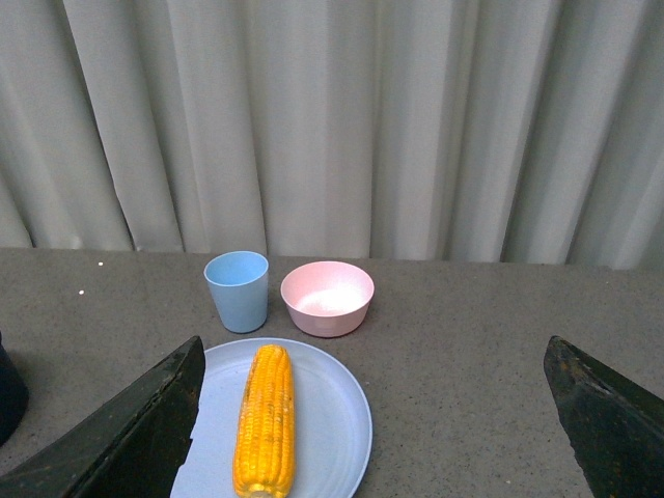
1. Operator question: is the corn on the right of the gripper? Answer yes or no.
No
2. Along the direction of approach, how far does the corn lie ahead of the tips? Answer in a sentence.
In the pointing direction, the distance still to close between the jaws and the corn is 12.2 centimeters.
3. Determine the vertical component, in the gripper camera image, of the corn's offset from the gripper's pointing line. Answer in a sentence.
In the gripper frame, the vertical correction needed to align with the corn is 23.3 centimeters down.
